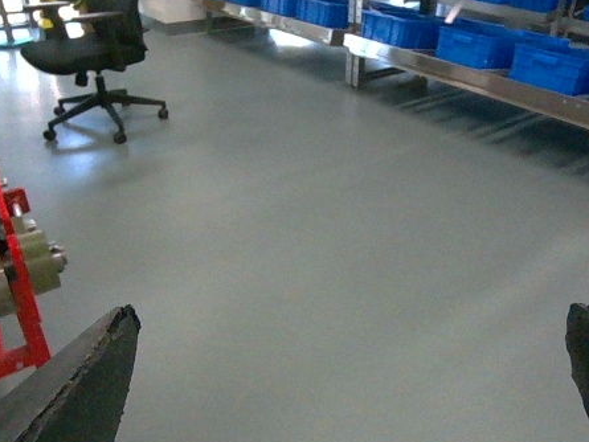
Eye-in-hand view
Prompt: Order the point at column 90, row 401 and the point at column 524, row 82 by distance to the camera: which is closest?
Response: the point at column 90, row 401

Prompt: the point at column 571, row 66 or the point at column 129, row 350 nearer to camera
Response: the point at column 129, row 350

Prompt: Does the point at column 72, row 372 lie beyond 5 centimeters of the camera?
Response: yes

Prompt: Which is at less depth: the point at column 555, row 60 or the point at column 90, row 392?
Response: the point at column 90, row 392

